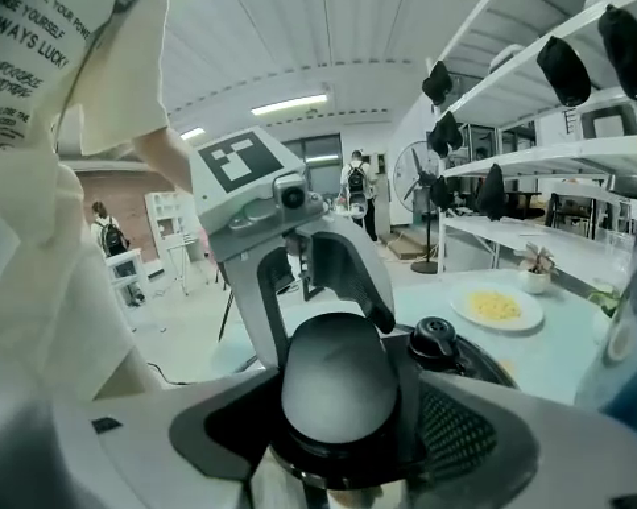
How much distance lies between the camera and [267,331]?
0.12 m

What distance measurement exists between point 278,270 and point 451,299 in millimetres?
283

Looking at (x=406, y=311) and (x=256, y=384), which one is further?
(x=406, y=311)

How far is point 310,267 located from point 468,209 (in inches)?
227.47

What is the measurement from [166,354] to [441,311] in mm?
2013

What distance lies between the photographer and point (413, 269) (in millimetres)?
2239

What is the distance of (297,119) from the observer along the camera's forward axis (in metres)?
4.35

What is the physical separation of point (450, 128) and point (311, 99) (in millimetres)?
2576

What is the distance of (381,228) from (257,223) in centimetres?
450.1

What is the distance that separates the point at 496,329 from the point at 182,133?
4.63 meters

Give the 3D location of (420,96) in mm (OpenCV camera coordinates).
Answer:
(1789, -3054, 3001)

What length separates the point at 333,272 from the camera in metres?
0.19

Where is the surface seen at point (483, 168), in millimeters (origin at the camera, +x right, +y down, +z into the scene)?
(865, -497, 831)

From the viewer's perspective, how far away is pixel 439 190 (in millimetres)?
1312

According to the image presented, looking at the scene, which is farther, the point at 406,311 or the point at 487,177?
the point at 487,177

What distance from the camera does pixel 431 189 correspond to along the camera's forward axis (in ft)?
4.49

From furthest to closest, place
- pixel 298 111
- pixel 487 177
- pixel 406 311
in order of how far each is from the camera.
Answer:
pixel 298 111 > pixel 487 177 > pixel 406 311

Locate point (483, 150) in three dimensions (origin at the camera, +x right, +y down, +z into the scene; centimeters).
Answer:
(175.5, -120.8, 165.6)

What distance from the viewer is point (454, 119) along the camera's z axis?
1.00 m

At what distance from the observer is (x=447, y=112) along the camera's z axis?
1026 millimetres

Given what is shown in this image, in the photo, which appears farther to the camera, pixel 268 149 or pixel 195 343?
pixel 195 343

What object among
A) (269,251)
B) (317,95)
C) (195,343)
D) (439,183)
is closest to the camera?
(269,251)

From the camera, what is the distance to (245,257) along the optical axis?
0.499 feet
